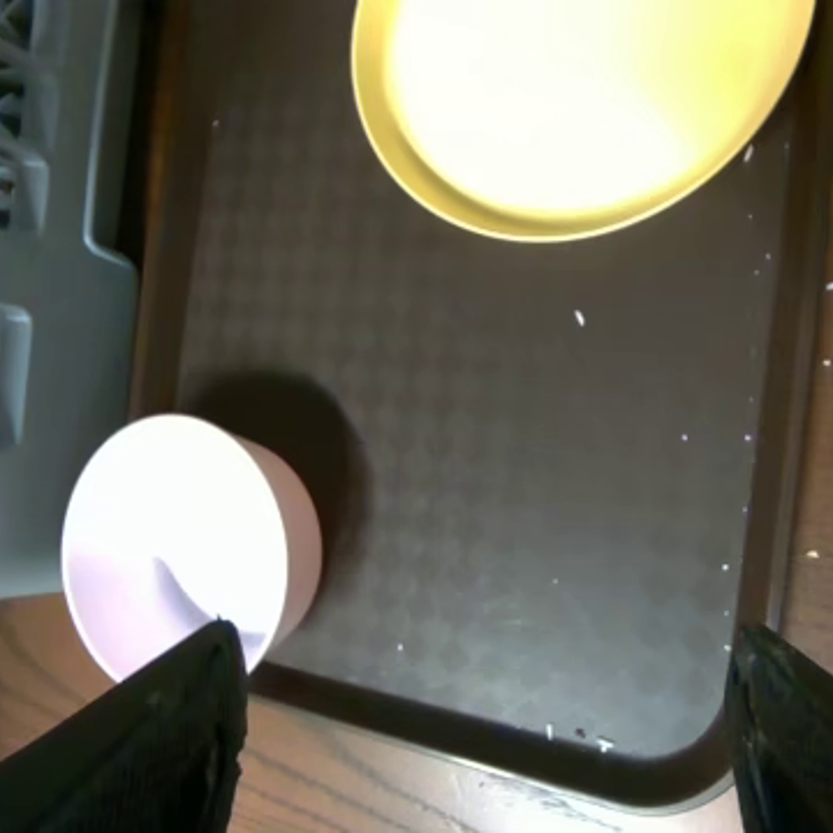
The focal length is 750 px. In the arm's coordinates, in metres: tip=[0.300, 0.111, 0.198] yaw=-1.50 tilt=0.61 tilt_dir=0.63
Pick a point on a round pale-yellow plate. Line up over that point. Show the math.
Round pale-yellow plate: pixel (558, 112)
Where the gripper would land: (668, 546)
Gap right in the image ≈ -0.041 m
Gap up in the image ≈ 0.176 m
Image right, in the arm's axes = (cos(yaw), sin(yaw)) = (cos(-1.50), sin(-1.50)) = (0.071, -0.997)
Image up, in the arm's axes = (-sin(yaw), cos(yaw)) = (0.997, 0.071)
Move = gap right × image right + gap up × image up = -0.041 × (0.071, -0.997) + 0.176 × (0.997, 0.071) = (0.173, 0.053) m
Target = tip + move = (0.300, 0.111) + (0.173, 0.053) = (0.473, 0.164) m
Distance to move = √(0.173² + 0.053²) = 0.181 m
Lined up before the move (within 0.02 m)? 0.181 ≥ 0.02, so no
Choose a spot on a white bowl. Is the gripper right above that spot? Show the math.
White bowl: pixel (193, 521)
Where the gripper would land: (668, 546)
Gap right in the image ≈ -0.221 m
Gap up in the image ≈ 0.004 m
Image right, in the arm's axes = (cos(yaw), sin(yaw)) = (cos(-1.50), sin(-1.50)) = (0.071, -0.997)
Image up, in the arm's axes = (-sin(yaw), cos(yaw)) = (0.997, 0.071)
Move = gap right × image right + gap up × image up = -0.221 × (0.071, -0.997) + 0.004 × (0.997, 0.071) = (-0.012, 0.221) m
Target = tip + move = (0.300, 0.111) + (-0.012, 0.221) = (0.288, 0.332) m
Distance to move = √((-0.012)² + 0.221²) = 0.221 m
Lined up (within 0.02 m)? 0.221 ≥ 0.02, so no
